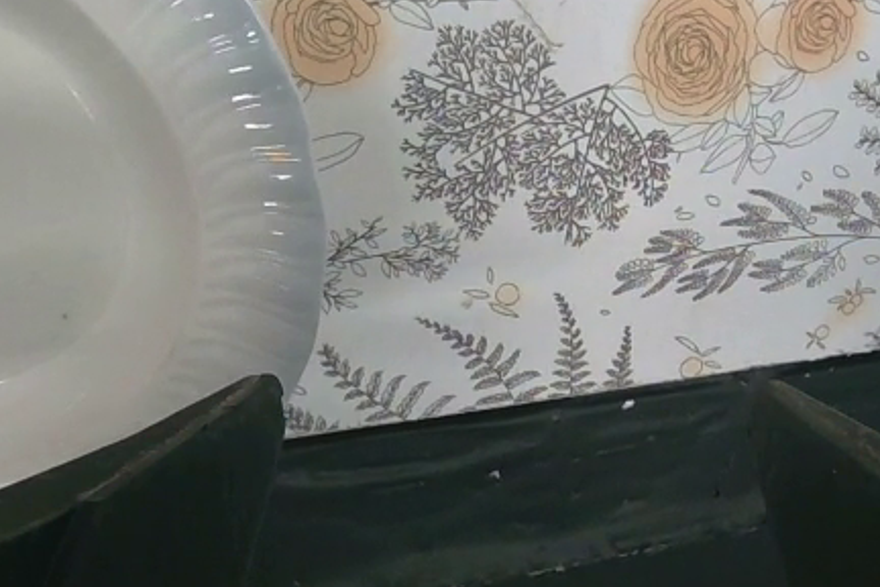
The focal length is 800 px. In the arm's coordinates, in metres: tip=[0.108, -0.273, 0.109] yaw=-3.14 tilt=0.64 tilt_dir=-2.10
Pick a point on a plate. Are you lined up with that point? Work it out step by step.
Plate: at (104, 225)
Spot straight below the gripper: (407, 266)
Gap right in the picture ≈ -0.075 m
Gap up in the picture ≈ 0.020 m
Picture right, in the arm's axes = (cos(yaw), sin(yaw)) = (cos(-3.14), sin(-3.14)) = (-1.000, -0.002)
Picture up, in the arm's axes = (-sin(yaw), cos(yaw)) = (0.002, -1.000)
Move = gap right × picture right + gap up × picture up = -0.075 × (-1.000, -0.002) + 0.020 × (0.002, -1.000) = (0.075, -0.020) m
New position = tip + move = (0.108, -0.273) + (0.075, -0.020) = (0.183, -0.293) m
Distance to move = √(0.075² + (-0.020)²) = 0.078 m
Lined up (within 0.02 m)? 0.078 ≥ 0.02, so no
